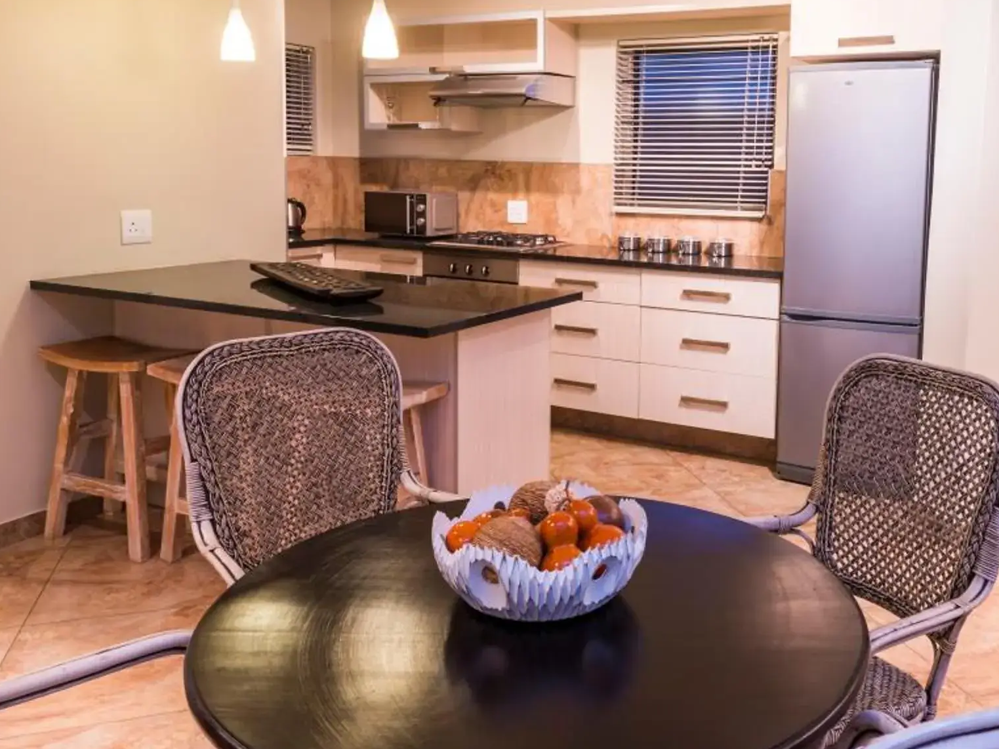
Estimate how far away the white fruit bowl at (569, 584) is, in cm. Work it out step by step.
Endpoints: (432, 538), (643, 558)
Real size ~ 28.4 cm
Apparent size = sqrt((643 - 432)**2 + (558 - 538)**2) = 212 px
Focal length ~ 930 px
Distance from the camera = focal length * real size / apparent size = 930 * 28.4 / 212 = 124.6 cm
